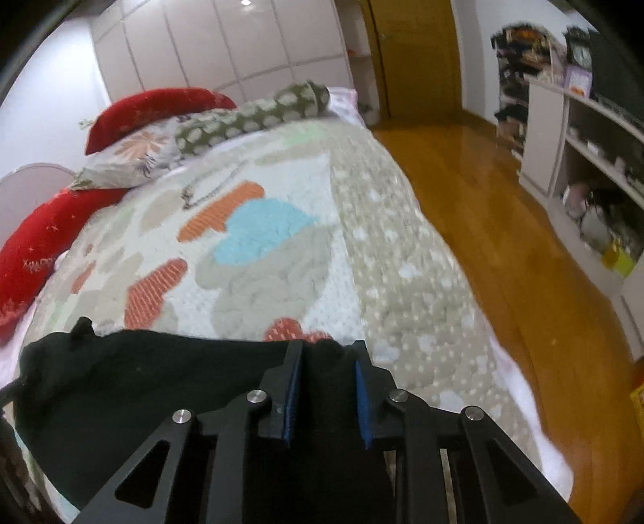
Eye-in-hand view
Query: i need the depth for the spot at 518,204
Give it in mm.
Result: About 957 millimeters.
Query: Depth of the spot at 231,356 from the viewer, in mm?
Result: About 132 millimeters.
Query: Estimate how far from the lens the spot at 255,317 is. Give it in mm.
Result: About 158 millimeters.
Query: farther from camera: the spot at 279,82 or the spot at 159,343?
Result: The spot at 279,82.
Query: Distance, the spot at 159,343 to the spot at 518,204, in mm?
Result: About 1478 millimeters.
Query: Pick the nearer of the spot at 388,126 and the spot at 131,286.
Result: The spot at 131,286.
